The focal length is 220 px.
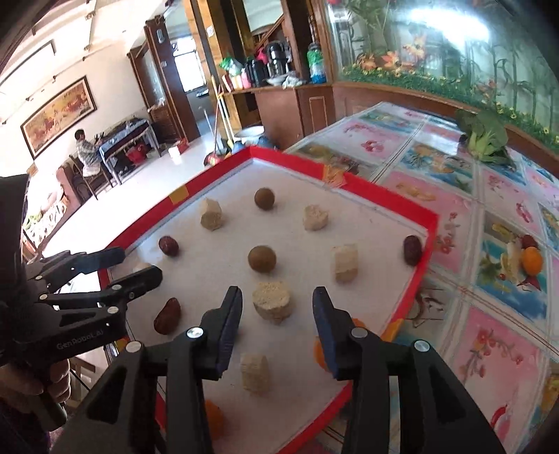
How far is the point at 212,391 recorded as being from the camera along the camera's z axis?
0.367 ft

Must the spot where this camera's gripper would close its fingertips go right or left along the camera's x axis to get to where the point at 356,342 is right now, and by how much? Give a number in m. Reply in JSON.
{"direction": "right", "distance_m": 0.027}

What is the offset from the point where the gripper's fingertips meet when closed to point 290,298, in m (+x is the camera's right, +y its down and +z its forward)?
(0.008, 0.005, 0.011)

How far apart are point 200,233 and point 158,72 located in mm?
3726

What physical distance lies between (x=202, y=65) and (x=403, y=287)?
7.888 feet

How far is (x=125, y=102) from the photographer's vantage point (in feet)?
9.71

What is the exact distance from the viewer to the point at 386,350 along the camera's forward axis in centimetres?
6.4

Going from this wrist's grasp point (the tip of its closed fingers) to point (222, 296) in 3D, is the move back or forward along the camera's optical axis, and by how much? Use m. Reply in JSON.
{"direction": "forward", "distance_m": 0.033}

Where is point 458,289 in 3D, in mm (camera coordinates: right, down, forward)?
(152, 45, 129)

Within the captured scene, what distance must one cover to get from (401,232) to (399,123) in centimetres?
36.6

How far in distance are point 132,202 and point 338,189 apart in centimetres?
254.5

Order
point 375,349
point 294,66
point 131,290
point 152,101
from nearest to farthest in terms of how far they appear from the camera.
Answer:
point 375,349 → point 131,290 → point 294,66 → point 152,101

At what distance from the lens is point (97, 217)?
211.7cm

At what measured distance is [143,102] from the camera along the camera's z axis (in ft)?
10.71

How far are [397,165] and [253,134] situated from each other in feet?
5.45

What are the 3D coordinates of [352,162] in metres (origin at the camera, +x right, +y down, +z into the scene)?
(0.109, -0.106, 0.285)

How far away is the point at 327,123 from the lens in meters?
1.31

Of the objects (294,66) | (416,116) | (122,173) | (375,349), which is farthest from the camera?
(122,173)

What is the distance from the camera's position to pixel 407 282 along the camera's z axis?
144 mm

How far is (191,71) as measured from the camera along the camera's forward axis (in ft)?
10.59

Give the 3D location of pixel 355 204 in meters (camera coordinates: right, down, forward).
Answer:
(0.081, -0.032, 0.210)

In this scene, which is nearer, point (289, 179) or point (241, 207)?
point (241, 207)

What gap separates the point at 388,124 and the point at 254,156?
1.033 feet

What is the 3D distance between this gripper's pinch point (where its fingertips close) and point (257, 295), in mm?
19

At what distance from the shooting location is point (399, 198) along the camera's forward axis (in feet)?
0.58

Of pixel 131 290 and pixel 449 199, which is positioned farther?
pixel 449 199

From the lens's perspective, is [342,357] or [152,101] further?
[152,101]
